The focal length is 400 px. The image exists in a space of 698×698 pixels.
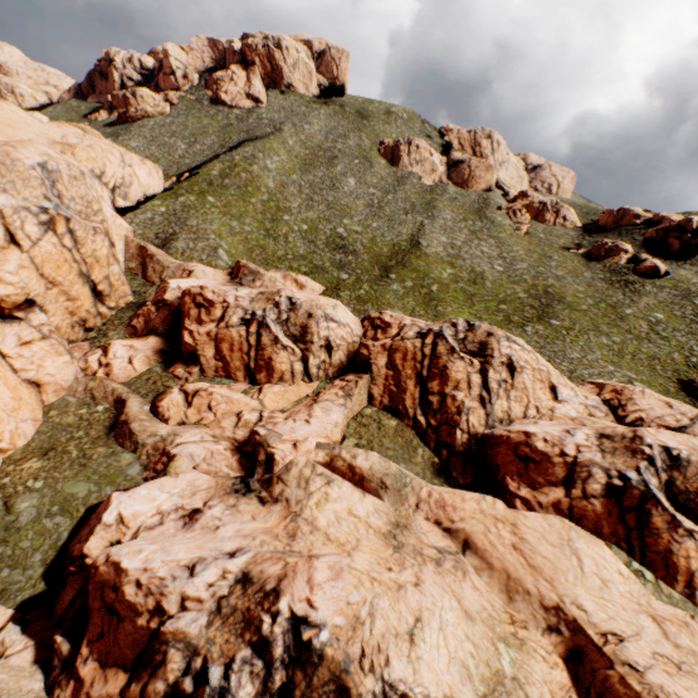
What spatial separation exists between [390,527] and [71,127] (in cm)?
6190

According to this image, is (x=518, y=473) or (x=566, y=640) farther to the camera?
(x=518, y=473)

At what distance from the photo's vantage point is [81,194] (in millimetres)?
37929

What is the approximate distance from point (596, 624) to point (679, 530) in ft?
31.3

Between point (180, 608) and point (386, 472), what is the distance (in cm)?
1456

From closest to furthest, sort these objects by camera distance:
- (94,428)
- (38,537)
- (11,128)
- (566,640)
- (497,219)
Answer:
1. (566,640)
2. (38,537)
3. (94,428)
4. (11,128)
5. (497,219)

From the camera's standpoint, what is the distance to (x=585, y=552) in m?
23.0

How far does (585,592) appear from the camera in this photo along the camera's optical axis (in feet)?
69.0

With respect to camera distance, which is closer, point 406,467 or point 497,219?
point 406,467

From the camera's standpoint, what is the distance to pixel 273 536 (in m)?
20.8

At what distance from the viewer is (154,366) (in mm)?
36548

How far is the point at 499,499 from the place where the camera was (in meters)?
28.1

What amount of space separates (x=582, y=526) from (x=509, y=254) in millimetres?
49676

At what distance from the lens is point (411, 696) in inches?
549

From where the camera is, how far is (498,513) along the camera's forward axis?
2534 centimetres

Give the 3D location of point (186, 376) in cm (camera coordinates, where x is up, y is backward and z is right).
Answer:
(-251, -3530, -1454)

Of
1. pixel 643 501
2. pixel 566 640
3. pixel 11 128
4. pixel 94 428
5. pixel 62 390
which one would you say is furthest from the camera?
pixel 11 128

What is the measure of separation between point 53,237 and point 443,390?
3537 cm

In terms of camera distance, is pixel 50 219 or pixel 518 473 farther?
pixel 50 219

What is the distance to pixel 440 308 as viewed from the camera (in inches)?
1992

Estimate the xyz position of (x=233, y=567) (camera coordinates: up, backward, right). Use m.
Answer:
(-9.83, -17.48, -5.21)

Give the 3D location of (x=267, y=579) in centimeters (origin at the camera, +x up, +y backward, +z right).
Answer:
(-973, -1650, -347)

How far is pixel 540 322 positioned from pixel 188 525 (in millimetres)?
44491
